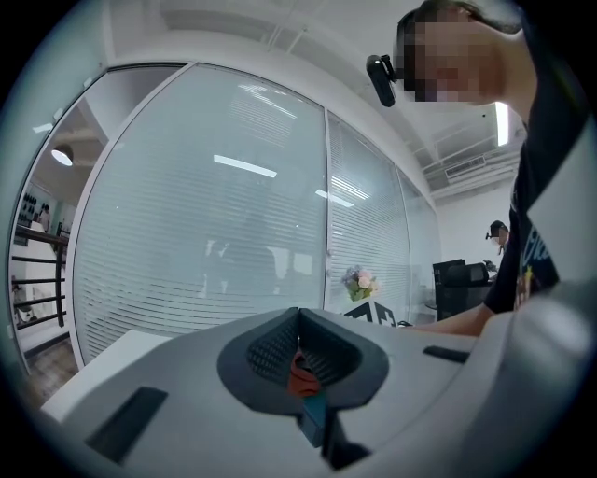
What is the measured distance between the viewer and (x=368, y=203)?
935 millimetres

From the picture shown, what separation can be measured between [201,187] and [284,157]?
0.420 metres

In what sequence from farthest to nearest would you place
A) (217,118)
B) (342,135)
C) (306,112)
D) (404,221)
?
1. (404,221)
2. (342,135)
3. (306,112)
4. (217,118)

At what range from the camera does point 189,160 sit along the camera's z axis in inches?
17.30

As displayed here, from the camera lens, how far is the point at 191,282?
1.317 feet

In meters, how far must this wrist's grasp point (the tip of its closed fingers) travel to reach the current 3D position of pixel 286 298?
0.493

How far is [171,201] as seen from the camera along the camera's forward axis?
0.397 m

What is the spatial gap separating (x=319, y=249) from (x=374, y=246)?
0.469 meters

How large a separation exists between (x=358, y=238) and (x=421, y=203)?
1834mm

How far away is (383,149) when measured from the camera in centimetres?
131.3

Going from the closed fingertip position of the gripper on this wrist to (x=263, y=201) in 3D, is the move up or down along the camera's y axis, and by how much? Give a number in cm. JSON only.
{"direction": "up", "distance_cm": 21.1}

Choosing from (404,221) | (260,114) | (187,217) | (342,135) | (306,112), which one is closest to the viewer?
(187,217)

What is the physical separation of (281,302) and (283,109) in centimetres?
109.6

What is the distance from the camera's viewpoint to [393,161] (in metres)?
1.383

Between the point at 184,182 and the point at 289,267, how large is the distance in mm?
541

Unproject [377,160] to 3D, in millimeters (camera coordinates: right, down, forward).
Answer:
(780, -773, 1172)

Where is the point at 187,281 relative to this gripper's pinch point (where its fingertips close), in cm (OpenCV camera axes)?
(-38.1, 9.2, 28.5)

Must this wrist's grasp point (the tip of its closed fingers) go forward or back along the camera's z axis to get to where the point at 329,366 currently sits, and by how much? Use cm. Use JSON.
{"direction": "back", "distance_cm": 3.7}

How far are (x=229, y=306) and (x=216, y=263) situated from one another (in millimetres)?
163

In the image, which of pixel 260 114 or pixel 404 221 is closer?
pixel 260 114

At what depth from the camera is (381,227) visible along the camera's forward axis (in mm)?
966

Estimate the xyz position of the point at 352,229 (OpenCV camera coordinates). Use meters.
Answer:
(0.320, -0.055, 0.798)

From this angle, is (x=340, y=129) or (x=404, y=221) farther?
(x=404, y=221)

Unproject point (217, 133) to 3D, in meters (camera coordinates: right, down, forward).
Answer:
(-0.366, -0.484, 0.503)

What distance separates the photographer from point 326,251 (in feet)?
2.236

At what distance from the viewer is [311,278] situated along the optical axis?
625 millimetres

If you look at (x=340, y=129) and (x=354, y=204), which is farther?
(x=340, y=129)
